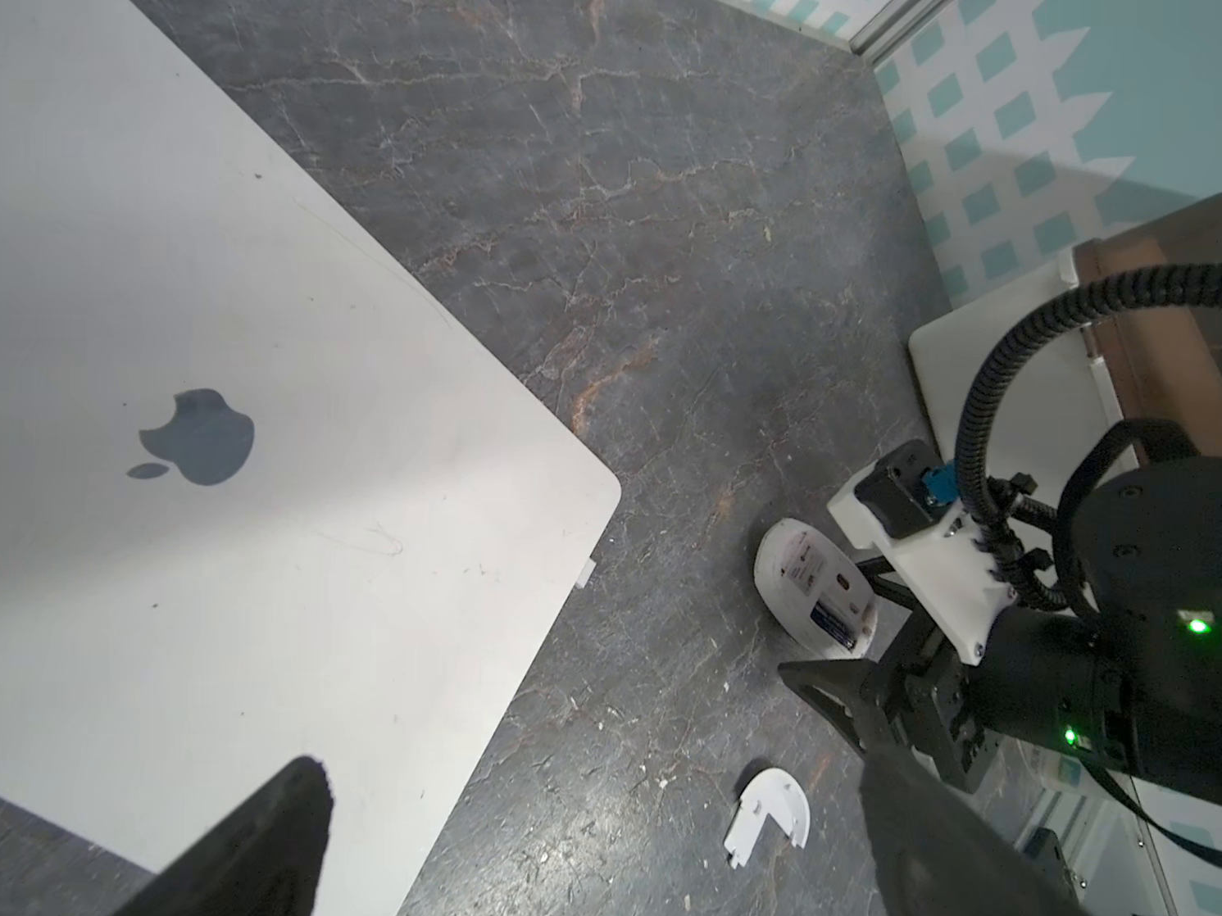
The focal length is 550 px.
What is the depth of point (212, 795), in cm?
18.3
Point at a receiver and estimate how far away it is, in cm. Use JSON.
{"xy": [588, 572], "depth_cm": 28.4}
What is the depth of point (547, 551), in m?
0.267
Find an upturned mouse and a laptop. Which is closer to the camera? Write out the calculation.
Upturned mouse: at (811, 587), depth: about 34.7 cm
Laptop: at (140, 341), depth: about 19.6 cm
Compare the depths: 19.6 < 34.7
Answer: laptop
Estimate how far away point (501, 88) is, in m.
0.323
